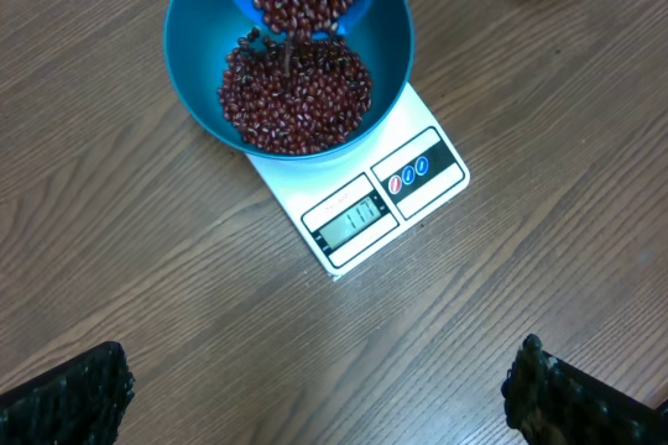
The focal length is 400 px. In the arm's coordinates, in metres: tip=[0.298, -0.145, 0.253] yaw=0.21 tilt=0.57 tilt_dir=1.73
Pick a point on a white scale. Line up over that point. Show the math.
White scale: at (356, 195)
Spot straight below the gripper: (315, 295)
Error right in the image ≈ 0.034 m
Error up in the image ≈ 0.086 m
Image right, in the arm's axes = (cos(yaw), sin(yaw)) = (cos(0.21), sin(0.21)) = (0.978, 0.208)
Image up, in the arm's axes = (-sin(yaw), cos(yaw)) = (-0.208, 0.978)
Move = error right × image right + error up × image up = 0.034 × (0.978, 0.208) + 0.086 × (-0.208, 0.978) = (0.015, 0.091) m
Target = tip + move = (0.298, -0.145) + (0.015, 0.091) = (0.313, -0.054) m
Length of the move = √(0.015² + 0.091²) = 0.092 m
Lined up already (within 0.02 m)? 0.092 ≥ 0.02, so no
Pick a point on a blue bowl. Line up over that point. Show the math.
Blue bowl: at (208, 24)
Spot straight below the gripper: (315, 295)
Error right in the image ≈ -0.085 m
Error up in the image ≈ 0.208 m
Image right, in the arm's axes = (cos(yaw), sin(yaw)) = (cos(0.21), sin(0.21)) = (0.978, 0.208)
Image up, in the arm's axes = (-sin(yaw), cos(yaw)) = (-0.208, 0.978)
Move = error right × image right + error up × image up = -0.085 × (0.978, 0.208) + 0.208 × (-0.208, 0.978) = (-0.126, 0.186) m
Target = tip + move = (0.298, -0.145) + (-0.126, 0.186) = (0.172, 0.041) m
Length of the move = √((-0.126)² + 0.186²) = 0.225 m
Lined up already (within 0.02 m)? 0.225 ≥ 0.02, so no
